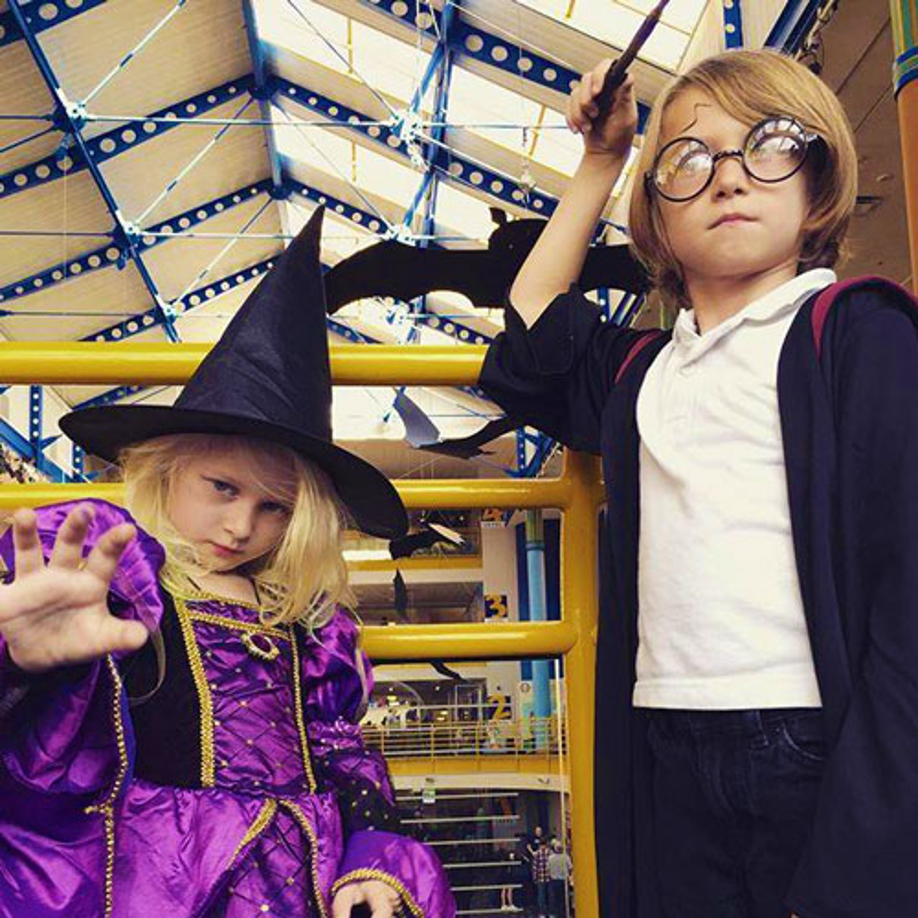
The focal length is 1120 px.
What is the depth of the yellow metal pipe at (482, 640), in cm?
137.8
